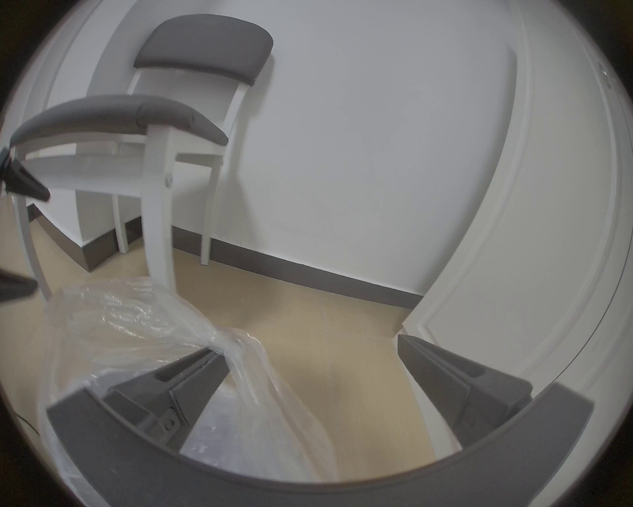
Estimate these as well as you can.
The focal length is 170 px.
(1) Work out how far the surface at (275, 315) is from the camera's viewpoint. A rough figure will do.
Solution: Along the camera's viewing axis, the surface at (275, 315) is 50 cm out.
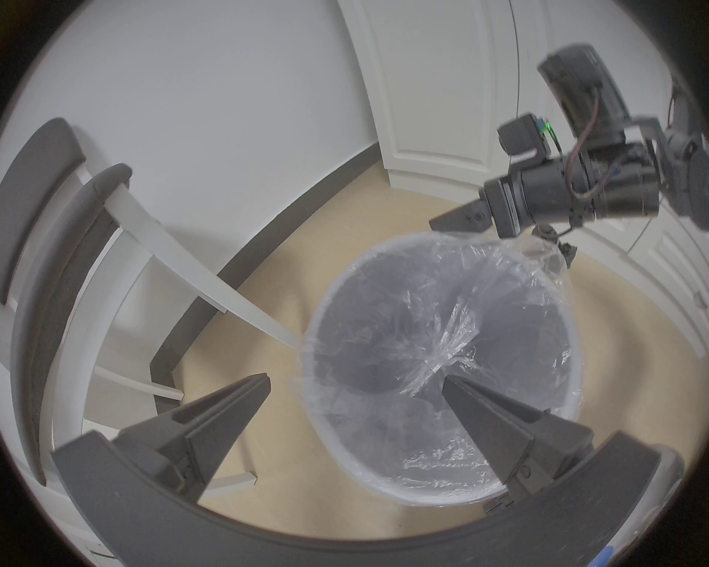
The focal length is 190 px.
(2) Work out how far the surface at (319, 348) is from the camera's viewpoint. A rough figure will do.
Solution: Along the camera's viewing axis, the surface at (319, 348) is 16 cm out.
